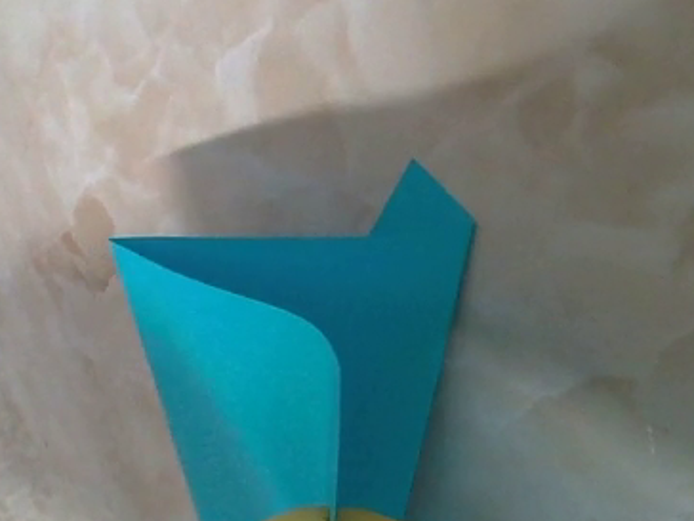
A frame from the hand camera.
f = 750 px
Question: Let me know the depth of the surface at (180, 291). In cm, please.
Answer: 12.8 centimetres

Question: Let me know the depth of the surface at (187, 62). In cm, please.
Answer: 14.8 centimetres

Question: Let me know the depth of the surface at (624, 60). In cm, please.
Answer: 8.6 centimetres

Question: Let me know the depth of the surface at (31, 2). In cm, please.
Answer: 18.9 centimetres

Question: Let me know the depth of the surface at (187, 277). In cm, please.
Answer: 12.4 centimetres

Question: Let me know the depth of the surface at (492, 271). In cm, please.
Answer: 11.1 centimetres

